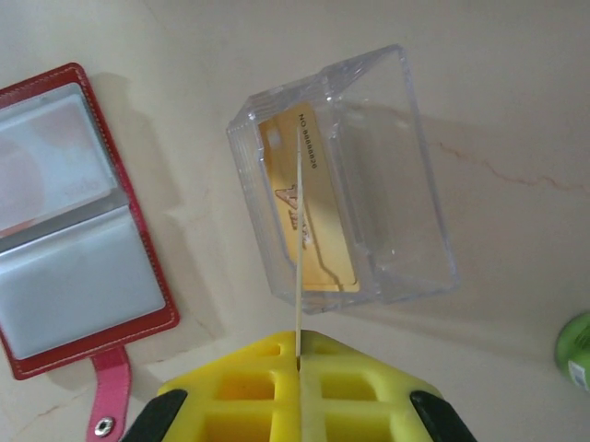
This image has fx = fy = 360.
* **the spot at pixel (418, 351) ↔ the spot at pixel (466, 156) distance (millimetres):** 118
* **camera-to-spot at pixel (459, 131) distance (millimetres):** 204
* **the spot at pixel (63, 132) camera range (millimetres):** 196
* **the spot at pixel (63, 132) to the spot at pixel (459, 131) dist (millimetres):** 220
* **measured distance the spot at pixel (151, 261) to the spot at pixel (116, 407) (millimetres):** 81
